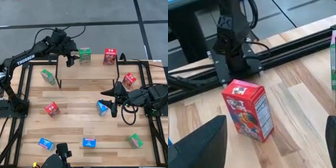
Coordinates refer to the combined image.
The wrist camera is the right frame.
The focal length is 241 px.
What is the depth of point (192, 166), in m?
0.063
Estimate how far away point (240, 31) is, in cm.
60.4
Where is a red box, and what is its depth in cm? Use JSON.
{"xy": [247, 109], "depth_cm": 45.6}
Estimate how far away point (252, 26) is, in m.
1.510
